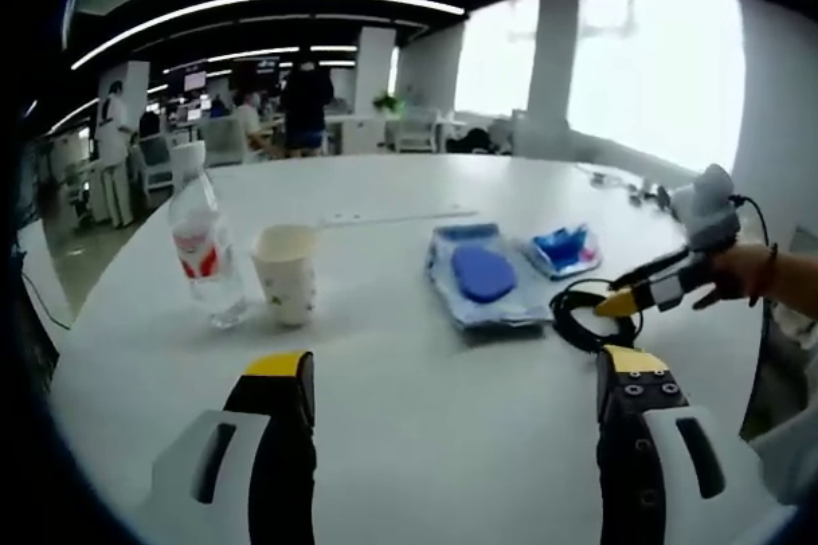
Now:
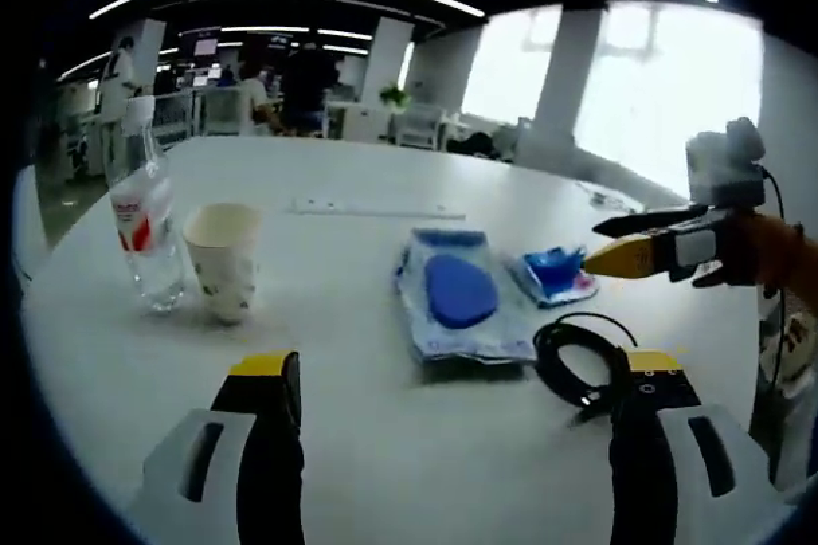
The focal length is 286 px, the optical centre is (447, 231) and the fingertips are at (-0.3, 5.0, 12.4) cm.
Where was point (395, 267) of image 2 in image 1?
[426, 261]
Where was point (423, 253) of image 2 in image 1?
[448, 247]
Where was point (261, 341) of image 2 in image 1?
[328, 335]
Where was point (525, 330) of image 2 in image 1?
[542, 298]
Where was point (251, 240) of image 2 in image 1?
[313, 252]
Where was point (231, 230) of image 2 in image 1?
[297, 245]
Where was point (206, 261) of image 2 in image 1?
[276, 274]
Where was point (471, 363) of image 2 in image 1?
[502, 326]
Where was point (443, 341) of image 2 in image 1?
[477, 313]
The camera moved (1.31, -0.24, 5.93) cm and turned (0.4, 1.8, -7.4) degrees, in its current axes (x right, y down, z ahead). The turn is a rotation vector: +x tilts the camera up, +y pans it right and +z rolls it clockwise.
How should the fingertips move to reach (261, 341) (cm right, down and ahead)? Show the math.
In image 1: (328, 335)
Lens distortion: too large to triangulate
Depth ≈ 17.3 cm
Right of the camera ≈ -14.3 cm
Down from the camera ≈ 8.4 cm
From the fingertips = (right, down, depth) − fingertips = (-14.3, 8.4, 17.3) − (-0.3, 5.0, 12.4) = (-14.0, 3.4, 4.9) cm
Between the fingers? no
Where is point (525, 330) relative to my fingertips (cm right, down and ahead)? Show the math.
In image 1: (542, 298)
Lens distortion: too large to triangulate
Depth ≈ 24.7 cm
Right of the camera ≈ 7.2 cm
Down from the camera ≈ 9.2 cm
From the fingertips = (right, down, depth) − fingertips = (7.2, 9.2, 24.7) − (-0.3, 5.0, 12.4) = (7.5, 4.2, 12.3) cm
Between the fingers? no
